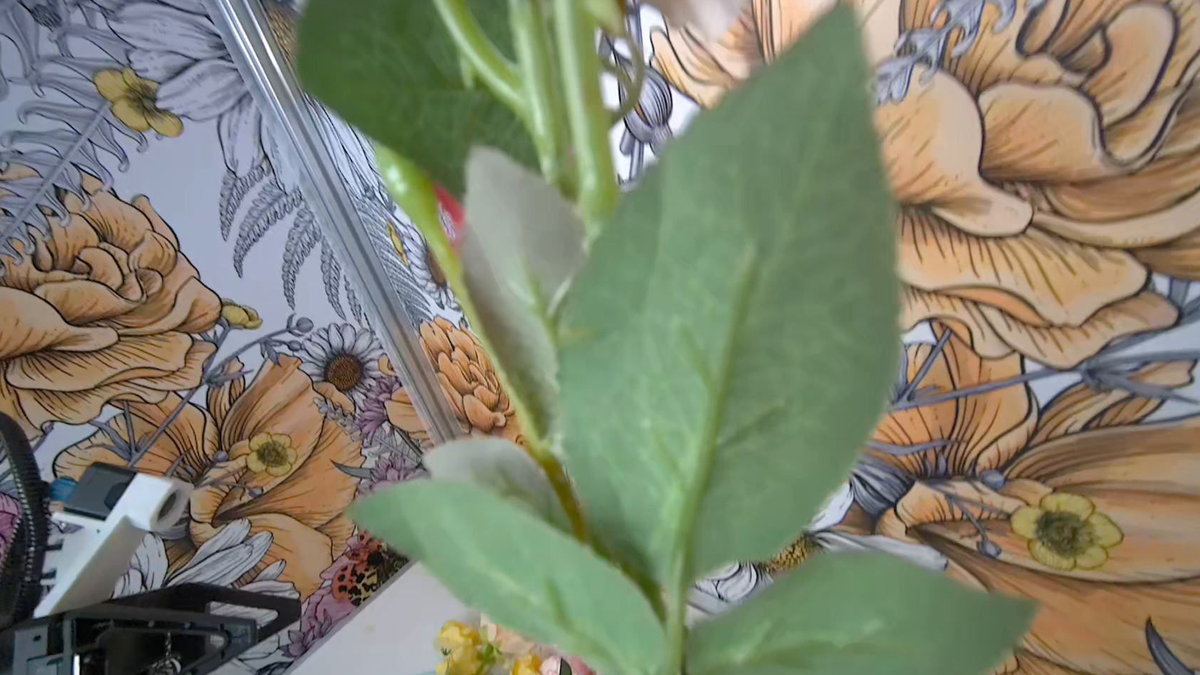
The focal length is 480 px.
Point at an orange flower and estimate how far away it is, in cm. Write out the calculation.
Pixel: (262, 447)
Opposite edges: (223, 384), (288, 581)
Apparent size = √((288 − 223)² + (581 − 384)²) = 207 px
Actual size ≈ 28.0 cm
Distance = focal length × actual size / apparent size = 480 × 28.0 / 207 = 64.9 cm
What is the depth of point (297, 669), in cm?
65.4
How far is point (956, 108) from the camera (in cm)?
26.1
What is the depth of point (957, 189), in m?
0.28
